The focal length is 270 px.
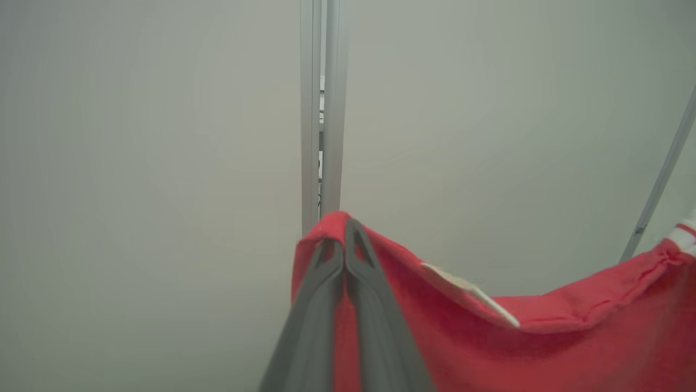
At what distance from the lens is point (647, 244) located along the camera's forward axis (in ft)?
2.59

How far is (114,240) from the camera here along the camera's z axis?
39.4cm

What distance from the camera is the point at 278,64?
1.283 ft

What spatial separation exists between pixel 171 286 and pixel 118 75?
32.7 centimetres

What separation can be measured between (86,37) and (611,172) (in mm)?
1102

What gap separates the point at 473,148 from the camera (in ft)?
1.79

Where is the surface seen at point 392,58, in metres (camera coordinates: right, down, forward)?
(0.076, -0.216, 0.443)

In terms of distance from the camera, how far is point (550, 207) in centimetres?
66.5

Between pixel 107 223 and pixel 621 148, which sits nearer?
pixel 107 223

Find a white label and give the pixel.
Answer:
(455, 282)

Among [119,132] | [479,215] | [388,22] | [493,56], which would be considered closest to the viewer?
[119,132]

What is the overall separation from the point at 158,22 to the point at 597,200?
3.359 ft

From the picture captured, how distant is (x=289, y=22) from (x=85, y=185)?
0.36 metres

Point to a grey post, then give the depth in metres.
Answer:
(334, 110), 0.444 metres

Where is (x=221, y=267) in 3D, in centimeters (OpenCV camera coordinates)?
(-21.6, 13.4, 46.3)

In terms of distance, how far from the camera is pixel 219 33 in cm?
35.5

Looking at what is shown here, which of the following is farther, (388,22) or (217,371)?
(217,371)

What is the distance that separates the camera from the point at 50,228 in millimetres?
360

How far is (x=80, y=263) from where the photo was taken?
1.274ft
